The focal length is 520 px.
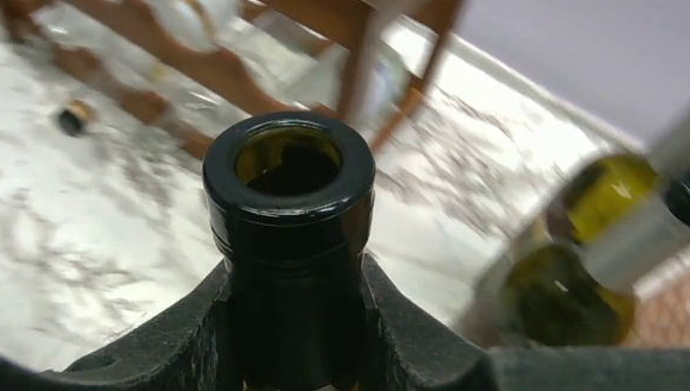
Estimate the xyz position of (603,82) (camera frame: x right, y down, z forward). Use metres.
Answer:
(0.317, -0.139, 0.643)

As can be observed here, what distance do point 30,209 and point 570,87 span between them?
2.083 ft

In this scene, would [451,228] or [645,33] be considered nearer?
[451,228]

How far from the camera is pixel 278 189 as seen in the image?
0.100 meters

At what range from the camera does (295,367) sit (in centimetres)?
11.2

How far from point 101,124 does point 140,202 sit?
0.109 metres

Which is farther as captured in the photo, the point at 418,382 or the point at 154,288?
the point at 154,288

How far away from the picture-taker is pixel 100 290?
430 millimetres

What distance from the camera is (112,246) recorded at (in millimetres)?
454

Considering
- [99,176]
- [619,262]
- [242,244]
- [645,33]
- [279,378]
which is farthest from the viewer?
[645,33]

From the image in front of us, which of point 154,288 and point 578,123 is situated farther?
point 578,123

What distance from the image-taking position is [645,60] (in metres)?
0.601

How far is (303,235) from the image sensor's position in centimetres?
8.2

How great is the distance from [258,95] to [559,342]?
0.890 ft

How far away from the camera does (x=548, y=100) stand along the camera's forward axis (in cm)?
67.3

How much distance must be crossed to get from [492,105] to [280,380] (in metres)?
0.586

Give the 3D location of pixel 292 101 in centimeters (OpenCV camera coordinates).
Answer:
(-5.2, -9.2, 50.8)

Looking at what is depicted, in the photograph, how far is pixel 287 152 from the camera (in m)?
0.096

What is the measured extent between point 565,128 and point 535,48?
112 mm

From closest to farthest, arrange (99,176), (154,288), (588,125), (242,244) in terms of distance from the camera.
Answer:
(242,244), (154,288), (99,176), (588,125)

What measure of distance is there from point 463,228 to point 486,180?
0.074m

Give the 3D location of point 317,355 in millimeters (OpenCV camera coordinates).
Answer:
(-6, 35, 111)

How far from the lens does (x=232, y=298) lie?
11.1 cm
